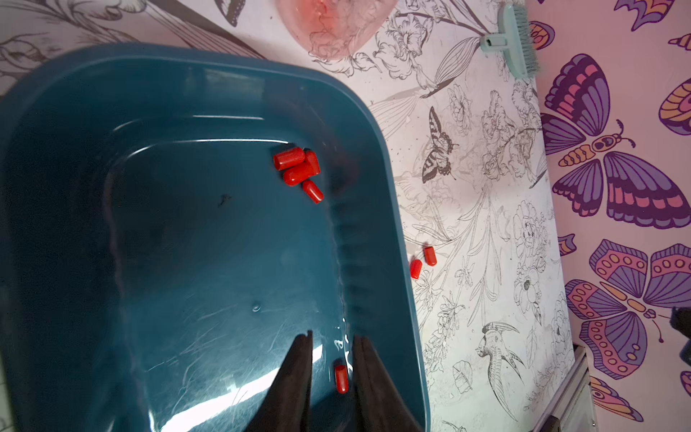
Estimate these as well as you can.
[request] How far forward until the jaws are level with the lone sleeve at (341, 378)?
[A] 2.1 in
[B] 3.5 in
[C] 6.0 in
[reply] [A]
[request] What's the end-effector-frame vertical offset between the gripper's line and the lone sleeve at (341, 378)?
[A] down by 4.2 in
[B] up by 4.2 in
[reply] [A]
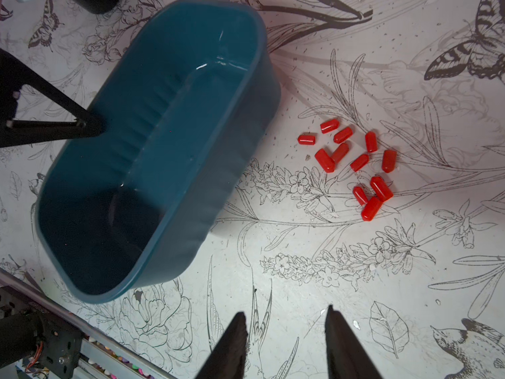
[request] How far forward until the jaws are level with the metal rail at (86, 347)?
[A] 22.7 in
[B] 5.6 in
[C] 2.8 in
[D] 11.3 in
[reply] [B]
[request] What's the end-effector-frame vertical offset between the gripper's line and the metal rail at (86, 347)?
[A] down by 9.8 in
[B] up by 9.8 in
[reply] [A]
